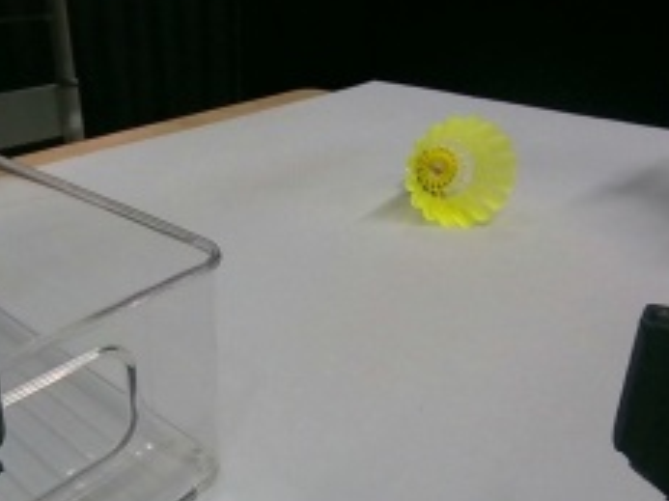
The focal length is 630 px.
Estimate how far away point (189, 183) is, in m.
0.433
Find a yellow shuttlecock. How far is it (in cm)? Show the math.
Location: (459, 163)
Edge pixels: (406, 172), (514, 172)
Size in the image = 514 − 406 = 108 px
True size ≈ 6.3 cm
Depth = focal length × true size ÷ size in the image = 630 × 6.3 ÷ 108 = 36.8 cm
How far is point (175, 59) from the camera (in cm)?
164.0
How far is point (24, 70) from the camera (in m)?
1.527
